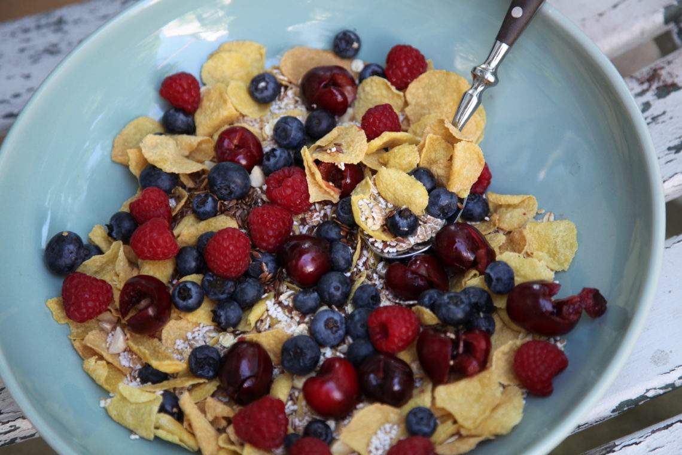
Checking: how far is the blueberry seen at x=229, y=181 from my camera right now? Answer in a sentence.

The blueberry seen at x=229, y=181 appears at a camera distance of 0.353m.

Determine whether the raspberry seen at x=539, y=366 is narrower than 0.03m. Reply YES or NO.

YES

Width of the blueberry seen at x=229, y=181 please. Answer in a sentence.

The real-world width of the blueberry seen at x=229, y=181 is close to 0.015m.

